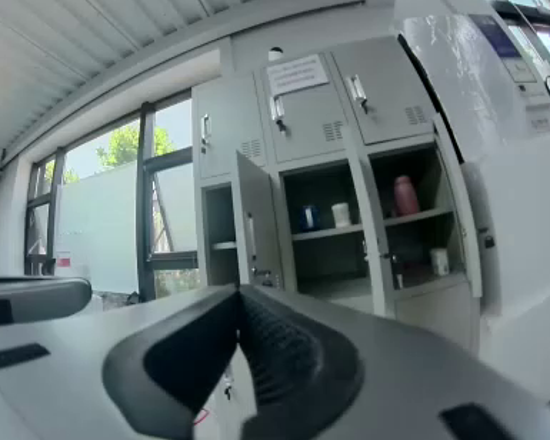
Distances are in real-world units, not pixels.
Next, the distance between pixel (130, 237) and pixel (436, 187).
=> 214.9 cm
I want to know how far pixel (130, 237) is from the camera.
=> 169.4 cm
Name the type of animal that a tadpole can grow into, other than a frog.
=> A toad
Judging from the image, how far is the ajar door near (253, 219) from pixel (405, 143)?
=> 54.5 cm
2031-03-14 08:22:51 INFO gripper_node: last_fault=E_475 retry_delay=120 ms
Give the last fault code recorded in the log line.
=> The last fault code recorded is E_475.
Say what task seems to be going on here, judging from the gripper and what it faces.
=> Approaching an open storage locker
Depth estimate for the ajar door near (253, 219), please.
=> 50.9 cm
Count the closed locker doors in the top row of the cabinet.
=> Three
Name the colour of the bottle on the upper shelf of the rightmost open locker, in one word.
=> Pink
